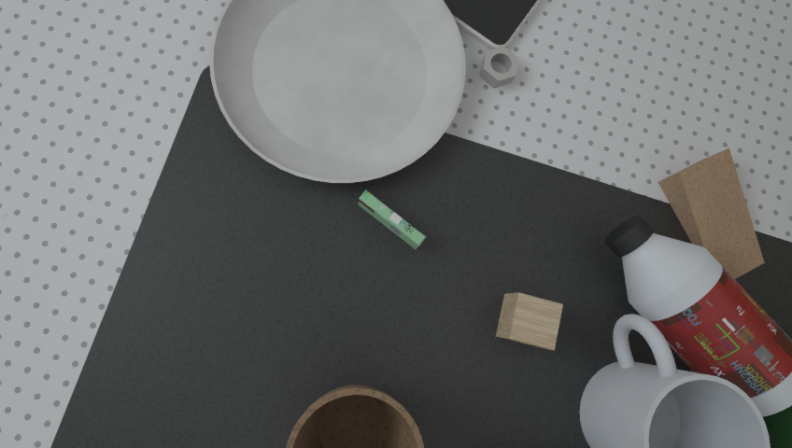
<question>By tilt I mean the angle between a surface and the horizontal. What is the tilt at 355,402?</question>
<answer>About 0 deg</answer>
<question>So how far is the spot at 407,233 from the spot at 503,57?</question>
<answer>About 16.3 centimetres</answer>
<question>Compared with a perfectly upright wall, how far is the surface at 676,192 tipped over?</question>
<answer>About 0 deg</answer>
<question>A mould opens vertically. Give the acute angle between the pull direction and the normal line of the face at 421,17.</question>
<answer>About 30 deg</answer>
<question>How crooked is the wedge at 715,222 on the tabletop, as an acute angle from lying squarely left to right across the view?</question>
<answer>About 64 deg</answer>
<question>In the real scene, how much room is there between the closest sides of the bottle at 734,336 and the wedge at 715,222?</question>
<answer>About 2.0 centimetres</answer>
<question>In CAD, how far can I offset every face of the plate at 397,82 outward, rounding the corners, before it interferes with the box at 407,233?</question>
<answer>About 0.6 centimetres</answer>
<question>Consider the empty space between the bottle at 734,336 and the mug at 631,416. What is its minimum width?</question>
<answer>About 0.9 centimetres</answer>
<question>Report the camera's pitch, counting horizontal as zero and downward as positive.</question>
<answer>About 79 deg</answer>
